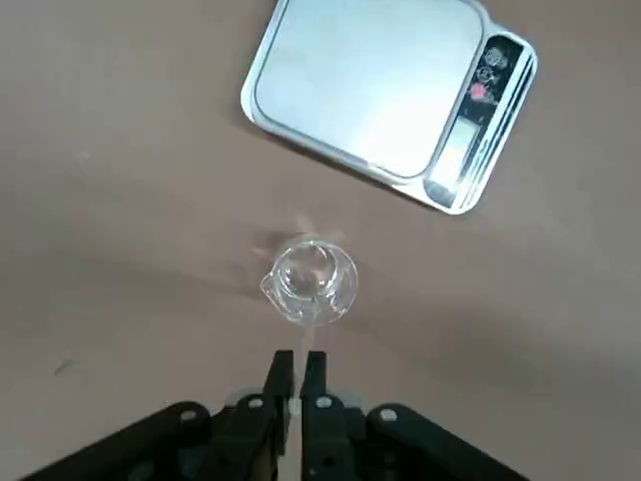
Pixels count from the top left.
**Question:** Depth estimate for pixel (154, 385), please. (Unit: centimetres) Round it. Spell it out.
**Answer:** Thirty-three centimetres

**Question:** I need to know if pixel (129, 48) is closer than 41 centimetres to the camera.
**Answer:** Yep

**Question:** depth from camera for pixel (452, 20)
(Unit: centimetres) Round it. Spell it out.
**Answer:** Twenty-eight centimetres

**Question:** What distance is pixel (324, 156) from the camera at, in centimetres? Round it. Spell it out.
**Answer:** Thirty-two centimetres

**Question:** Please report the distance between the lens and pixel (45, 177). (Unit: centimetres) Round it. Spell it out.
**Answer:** Twenty-nine centimetres

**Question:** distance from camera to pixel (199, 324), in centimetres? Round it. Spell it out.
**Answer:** Thirty-two centimetres

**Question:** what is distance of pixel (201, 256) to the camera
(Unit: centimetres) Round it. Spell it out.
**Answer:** Thirty-two centimetres

